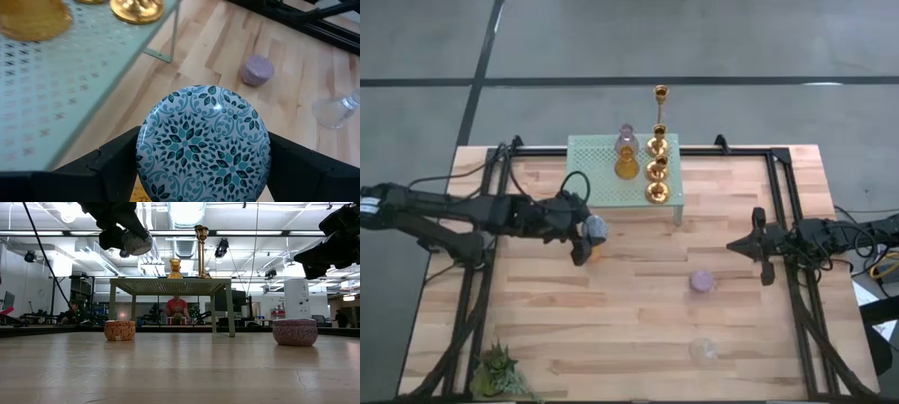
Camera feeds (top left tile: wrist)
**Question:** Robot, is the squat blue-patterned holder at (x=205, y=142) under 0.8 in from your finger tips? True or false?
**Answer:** false

